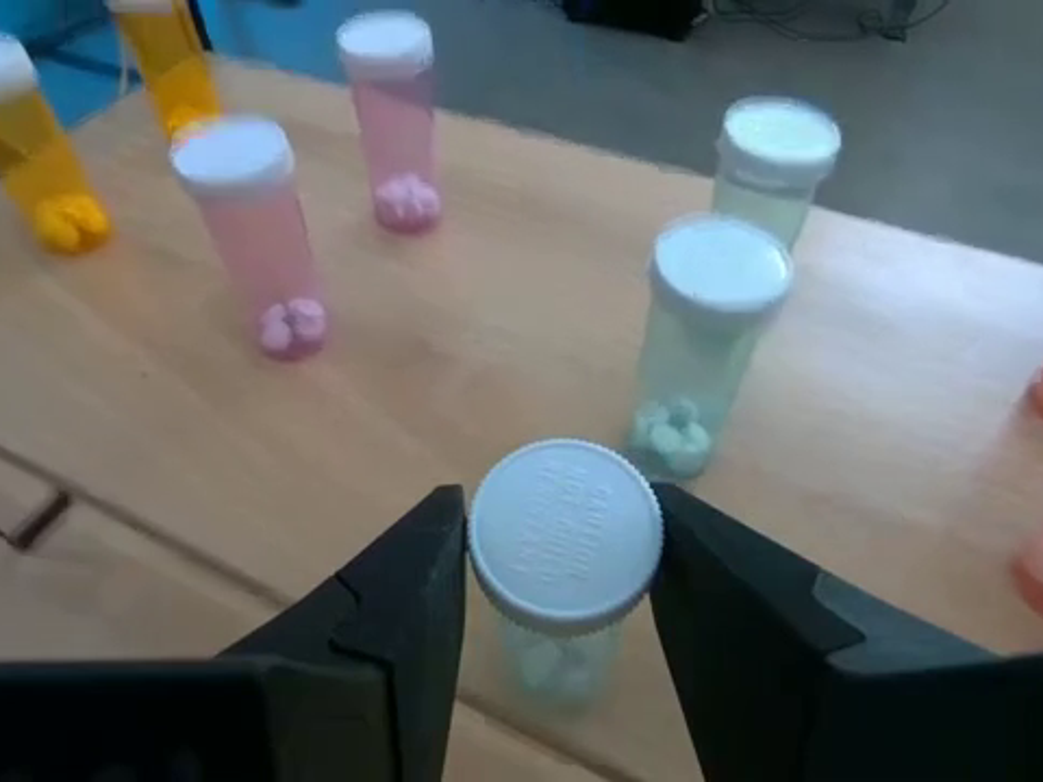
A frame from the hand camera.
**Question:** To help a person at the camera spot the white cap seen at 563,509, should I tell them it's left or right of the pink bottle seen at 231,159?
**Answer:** right

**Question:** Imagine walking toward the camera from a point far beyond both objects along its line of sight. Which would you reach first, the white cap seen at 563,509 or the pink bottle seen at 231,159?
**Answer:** the pink bottle

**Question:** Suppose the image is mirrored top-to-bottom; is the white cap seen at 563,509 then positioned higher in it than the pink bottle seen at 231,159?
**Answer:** yes

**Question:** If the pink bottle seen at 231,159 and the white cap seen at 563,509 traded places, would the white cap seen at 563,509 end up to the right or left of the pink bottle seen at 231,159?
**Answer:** left

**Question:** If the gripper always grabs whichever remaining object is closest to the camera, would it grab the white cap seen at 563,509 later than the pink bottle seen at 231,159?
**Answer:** no

